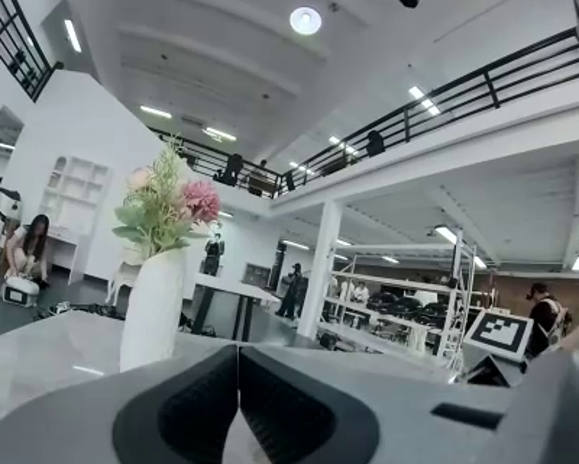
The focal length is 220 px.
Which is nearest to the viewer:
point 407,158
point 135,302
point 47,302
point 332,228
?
point 135,302

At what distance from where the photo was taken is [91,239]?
95.50 inches

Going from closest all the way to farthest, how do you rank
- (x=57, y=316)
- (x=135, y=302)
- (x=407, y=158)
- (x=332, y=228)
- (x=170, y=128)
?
(x=135, y=302), (x=57, y=316), (x=407, y=158), (x=332, y=228), (x=170, y=128)

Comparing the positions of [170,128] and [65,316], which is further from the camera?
[170,128]

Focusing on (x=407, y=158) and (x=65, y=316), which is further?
(x=407, y=158)

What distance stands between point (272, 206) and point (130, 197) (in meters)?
5.489

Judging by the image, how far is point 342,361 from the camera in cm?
56.4

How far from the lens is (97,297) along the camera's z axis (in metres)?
1.952

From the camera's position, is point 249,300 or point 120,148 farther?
point 120,148

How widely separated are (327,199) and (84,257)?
4.112 m

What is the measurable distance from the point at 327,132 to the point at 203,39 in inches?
167.75

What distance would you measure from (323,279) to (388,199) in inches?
72.99

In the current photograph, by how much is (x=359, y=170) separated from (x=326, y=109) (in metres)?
2.871

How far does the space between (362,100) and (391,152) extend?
3.244 meters

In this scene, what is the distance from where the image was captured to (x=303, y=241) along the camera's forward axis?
6.805 meters

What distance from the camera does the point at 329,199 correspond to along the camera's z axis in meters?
3.888

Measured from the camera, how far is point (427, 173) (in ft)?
8.067

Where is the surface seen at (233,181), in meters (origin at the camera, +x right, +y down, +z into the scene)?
(-1.429, -1.336, 5.538)

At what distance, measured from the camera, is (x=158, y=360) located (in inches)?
8.28

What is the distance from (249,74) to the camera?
5175mm

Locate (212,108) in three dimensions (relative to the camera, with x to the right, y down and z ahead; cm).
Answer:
(-235.6, -413.3, 632.4)

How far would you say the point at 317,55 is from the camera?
4658 mm

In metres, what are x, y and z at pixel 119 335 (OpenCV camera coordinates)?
(-0.321, 0.206, 0.312)
